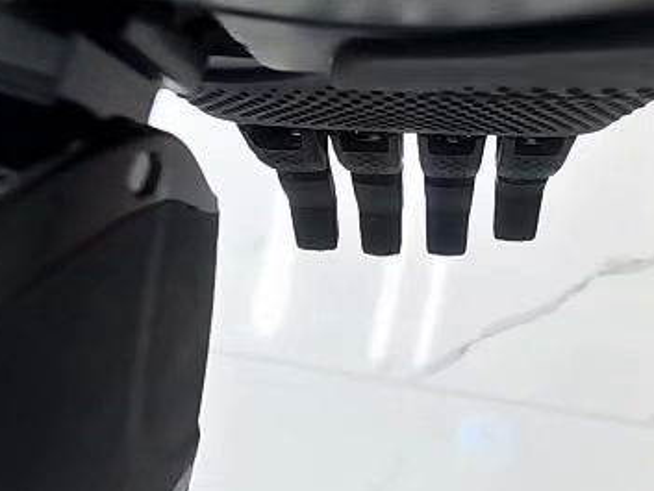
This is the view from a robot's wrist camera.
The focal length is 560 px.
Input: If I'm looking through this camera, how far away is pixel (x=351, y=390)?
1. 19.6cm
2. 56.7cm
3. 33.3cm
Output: 2. 56.7cm
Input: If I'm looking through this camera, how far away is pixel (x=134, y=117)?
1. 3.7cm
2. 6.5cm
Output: 2. 6.5cm
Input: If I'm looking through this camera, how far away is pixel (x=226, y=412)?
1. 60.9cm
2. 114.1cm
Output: 1. 60.9cm
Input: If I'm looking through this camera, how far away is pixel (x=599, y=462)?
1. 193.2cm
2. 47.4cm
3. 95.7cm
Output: 2. 47.4cm
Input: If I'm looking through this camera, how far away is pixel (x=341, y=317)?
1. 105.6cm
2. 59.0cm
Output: 2. 59.0cm
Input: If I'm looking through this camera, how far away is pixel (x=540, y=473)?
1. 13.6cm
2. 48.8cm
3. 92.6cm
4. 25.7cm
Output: 2. 48.8cm
